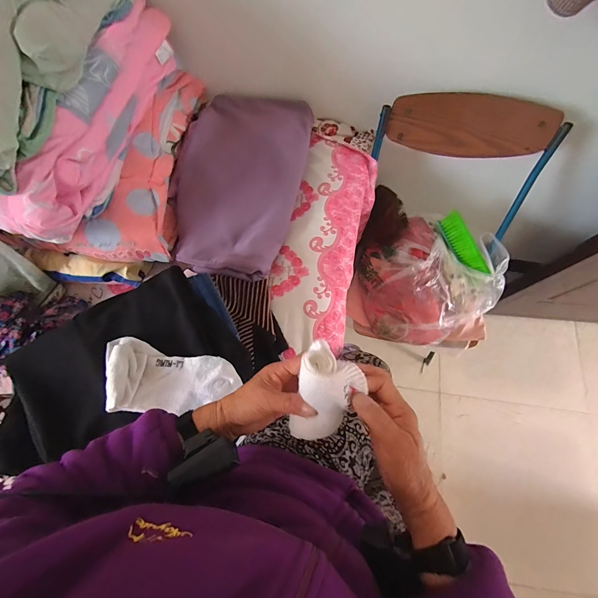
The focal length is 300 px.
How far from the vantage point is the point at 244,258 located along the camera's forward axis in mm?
606

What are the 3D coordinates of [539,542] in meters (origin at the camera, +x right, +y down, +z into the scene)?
(0.931, 0.941, 1.170)

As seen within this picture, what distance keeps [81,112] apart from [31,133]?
0.284 ft

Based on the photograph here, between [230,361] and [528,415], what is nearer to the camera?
[230,361]

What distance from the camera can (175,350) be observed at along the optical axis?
49.4cm

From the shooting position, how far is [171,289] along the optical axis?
1.710ft

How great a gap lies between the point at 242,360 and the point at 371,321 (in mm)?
460

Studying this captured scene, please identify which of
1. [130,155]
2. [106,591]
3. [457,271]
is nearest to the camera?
[106,591]

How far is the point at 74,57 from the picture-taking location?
44.9 cm

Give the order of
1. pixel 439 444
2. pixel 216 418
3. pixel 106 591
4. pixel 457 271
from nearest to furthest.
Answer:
pixel 106 591, pixel 216 418, pixel 457 271, pixel 439 444

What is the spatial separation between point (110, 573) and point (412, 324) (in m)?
0.772

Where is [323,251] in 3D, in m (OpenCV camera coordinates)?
(0.055, -0.106, 0.669)

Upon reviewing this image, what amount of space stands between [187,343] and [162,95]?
0.557m

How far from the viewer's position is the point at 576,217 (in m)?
0.942

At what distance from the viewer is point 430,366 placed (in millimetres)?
1248

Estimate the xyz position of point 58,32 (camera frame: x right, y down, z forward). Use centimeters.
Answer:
(-34.0, -37.5, 42.7)

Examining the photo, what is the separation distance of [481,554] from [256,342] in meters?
0.432

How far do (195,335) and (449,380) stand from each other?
3.610 ft

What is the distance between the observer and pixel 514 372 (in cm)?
127.2

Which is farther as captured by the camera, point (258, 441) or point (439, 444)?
point (439, 444)

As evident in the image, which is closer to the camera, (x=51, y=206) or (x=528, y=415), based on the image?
(x=51, y=206)

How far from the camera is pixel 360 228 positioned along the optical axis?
2.848 ft

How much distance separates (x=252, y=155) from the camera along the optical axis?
0.667 metres
